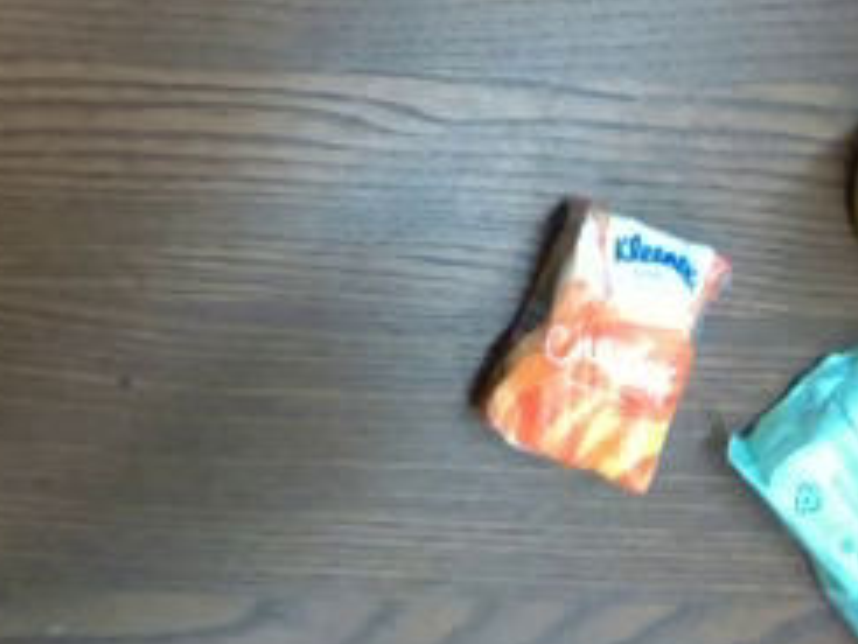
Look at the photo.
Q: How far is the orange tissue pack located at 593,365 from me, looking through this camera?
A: 32.7 centimetres
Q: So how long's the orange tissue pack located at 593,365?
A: 7.2 centimetres
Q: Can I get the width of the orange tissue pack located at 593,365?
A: 5.0 centimetres
